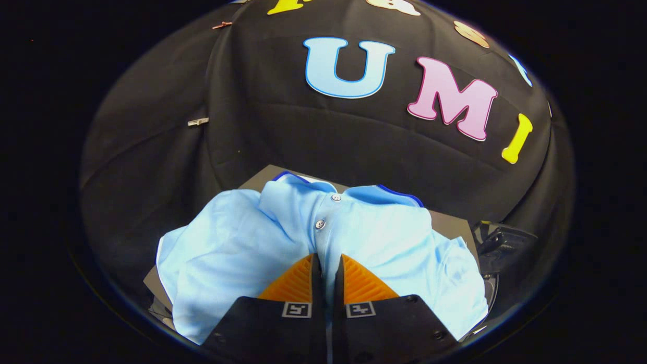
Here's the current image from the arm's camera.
What's the range from the camera to the point at (374, 93) in metres?
Answer: 0.530 m
What's the range from the camera to the point at (207, 158) in metres?
Answer: 0.798 m
What's the range from the camera to the point at (381, 67) in metres?
Answer: 0.455 m
What's the range from the camera to the point at (363, 167) in metres?
Answer: 0.730 m
What's the range from the camera to the point at (362, 154) in metres?
Answer: 0.692 m
What's the range from the camera to the point at (199, 147) in metres?
Answer: 0.723 m
